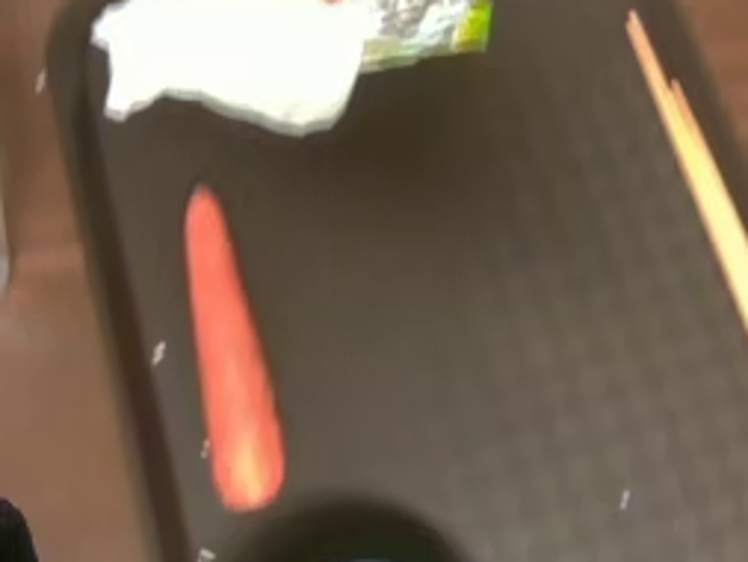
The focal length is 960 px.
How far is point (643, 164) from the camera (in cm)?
46.6
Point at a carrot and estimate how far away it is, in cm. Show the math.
Pixel: (238, 394)
Endpoints: (211, 195), (254, 508)
Apparent size = √((254 − 211)² + (508 − 195)²) = 316 px
Real size ≈ 13.4 cm
Distance = focal length × real size ÷ apparent size = 960 × 13.4 ÷ 316 = 40.7 cm
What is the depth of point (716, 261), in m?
0.453
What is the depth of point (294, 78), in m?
0.434
